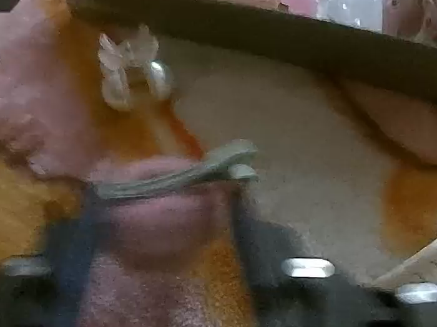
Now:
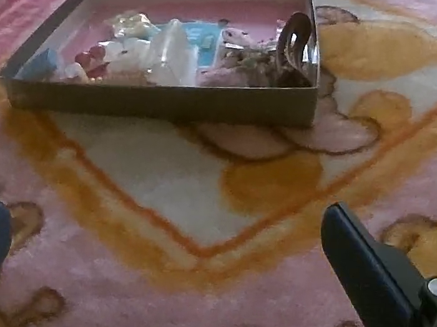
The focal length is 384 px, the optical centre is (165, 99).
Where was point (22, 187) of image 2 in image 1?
[70, 149]
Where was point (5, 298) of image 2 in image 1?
out of view
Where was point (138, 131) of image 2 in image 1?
[259, 80]
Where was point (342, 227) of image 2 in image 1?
on the gripper
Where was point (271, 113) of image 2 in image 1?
out of view
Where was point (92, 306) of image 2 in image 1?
out of view
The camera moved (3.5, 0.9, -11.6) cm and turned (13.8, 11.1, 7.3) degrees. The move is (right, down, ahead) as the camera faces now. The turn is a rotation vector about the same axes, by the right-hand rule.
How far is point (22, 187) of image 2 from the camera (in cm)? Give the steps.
Match in image 1: (70, 149)
Lens distortion: too large to triangulate
Estimated depth ≈ 28.6 cm
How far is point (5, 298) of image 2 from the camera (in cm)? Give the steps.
Match in image 1: out of view, so can't triangulate
Estimated depth ≈ 20.5 cm
